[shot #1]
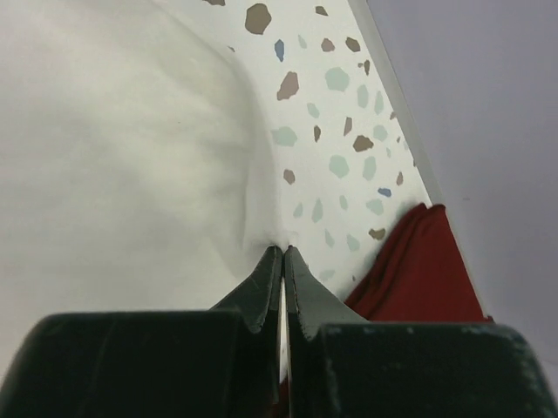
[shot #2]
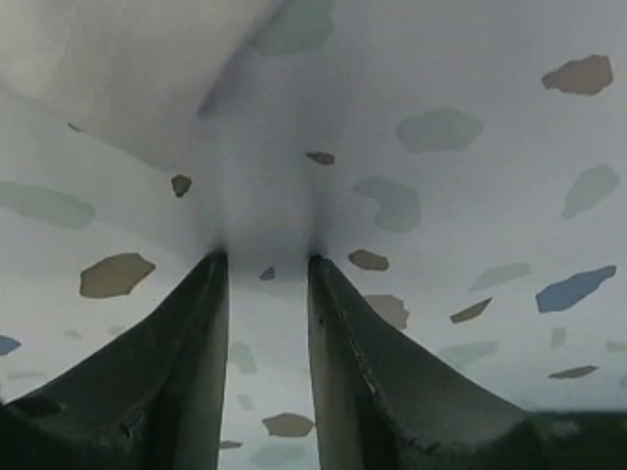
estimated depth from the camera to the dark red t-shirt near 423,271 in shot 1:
27.6 cm
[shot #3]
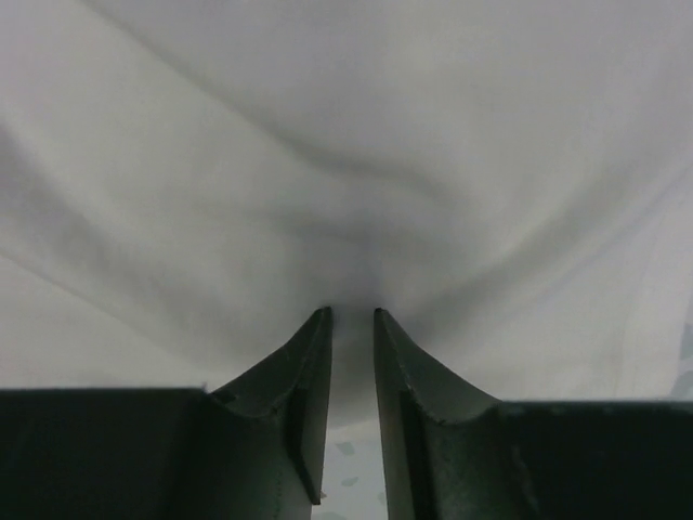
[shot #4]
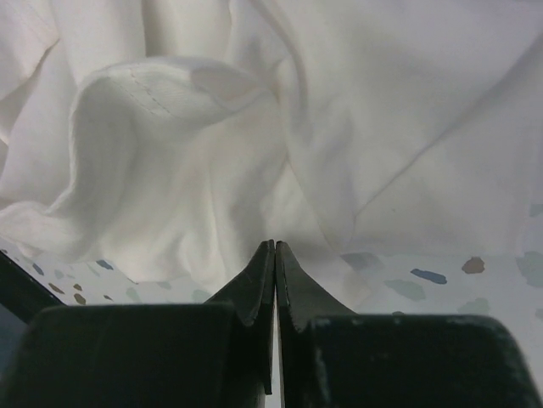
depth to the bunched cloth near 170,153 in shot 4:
13.5 cm
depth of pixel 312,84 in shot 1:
22.0 cm
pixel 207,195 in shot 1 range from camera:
19.2 cm
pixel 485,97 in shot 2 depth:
11.5 cm
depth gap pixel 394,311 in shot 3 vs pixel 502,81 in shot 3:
3.3 cm
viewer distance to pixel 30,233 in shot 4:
11.9 cm
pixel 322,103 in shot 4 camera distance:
13.0 cm
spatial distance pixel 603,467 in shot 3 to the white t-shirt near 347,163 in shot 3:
10.7 cm
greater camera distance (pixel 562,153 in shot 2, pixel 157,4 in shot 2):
pixel 562,153 in shot 2
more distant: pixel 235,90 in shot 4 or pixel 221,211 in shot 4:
pixel 221,211 in shot 4
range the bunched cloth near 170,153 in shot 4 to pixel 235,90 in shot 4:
4.7 cm
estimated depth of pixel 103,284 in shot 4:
28.9 cm
